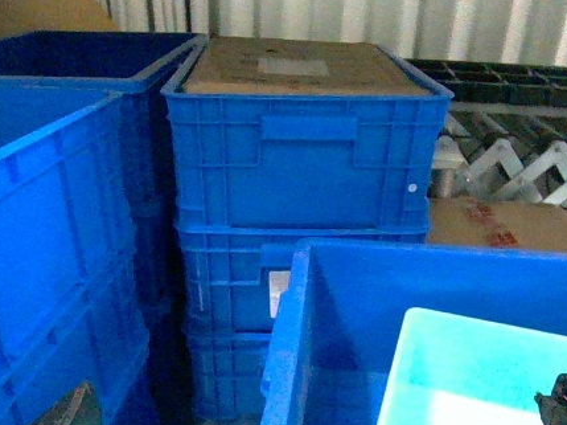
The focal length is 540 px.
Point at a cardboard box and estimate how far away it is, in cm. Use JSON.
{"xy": [234, 65], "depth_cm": 72.3}
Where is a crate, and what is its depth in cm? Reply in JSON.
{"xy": [261, 160], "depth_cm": 61.0}
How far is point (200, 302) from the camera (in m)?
0.70
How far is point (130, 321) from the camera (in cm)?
65.5
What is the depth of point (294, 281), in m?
0.51
